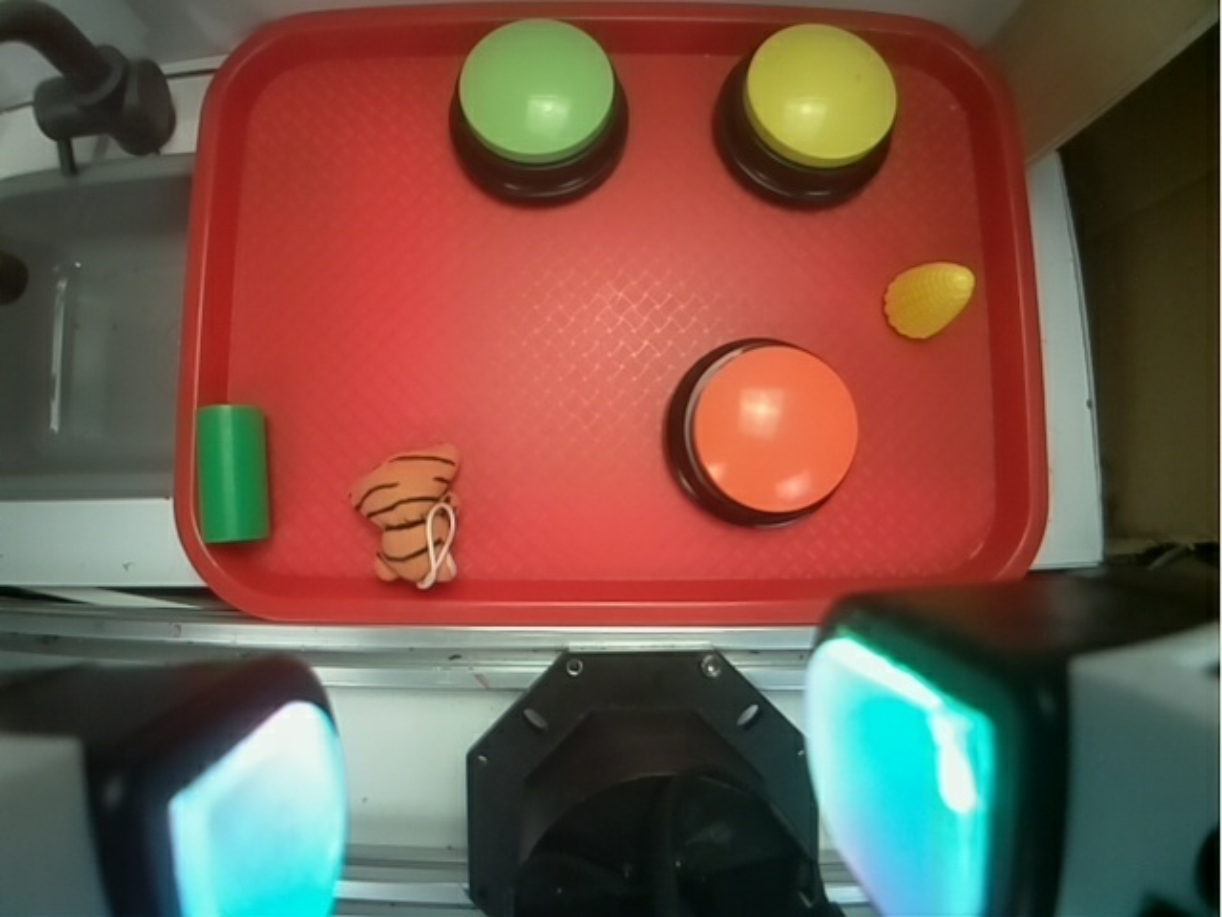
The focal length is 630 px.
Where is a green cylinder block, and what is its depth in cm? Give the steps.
Pixel: (235, 472)
Endpoints: (232, 405), (232, 541)
Size in the image = 541 − 405 = 136 px
Real size ≈ 6.0 cm
Distance from the camera = focal length × real size / size in the image = 630 × 6.0 / 136 = 27.8 cm
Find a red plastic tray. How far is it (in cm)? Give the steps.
Pixel: (573, 247)
Endpoints: (184, 312), (1036, 315)
Size in the image = √((1036 − 184)² + (315 − 312)²) = 852 px
Real size ≈ 40.3 cm
Distance from the camera = focal length × real size / size in the image = 630 × 40.3 / 852 = 29.8 cm
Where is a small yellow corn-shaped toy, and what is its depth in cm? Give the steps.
Pixel: (928, 300)
Endpoints: (894, 329), (959, 264)
Size in the image = √((959 − 894)² + (329 − 264)²) = 92 px
Real size ≈ 4.0 cm
Distance from the camera = focal length × real size / size in the image = 630 × 4.0 / 92 = 27.4 cm
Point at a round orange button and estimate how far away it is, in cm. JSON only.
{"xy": [770, 426], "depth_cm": 26.1}
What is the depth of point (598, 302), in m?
0.303
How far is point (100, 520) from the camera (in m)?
0.294
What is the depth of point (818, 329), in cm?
30.1
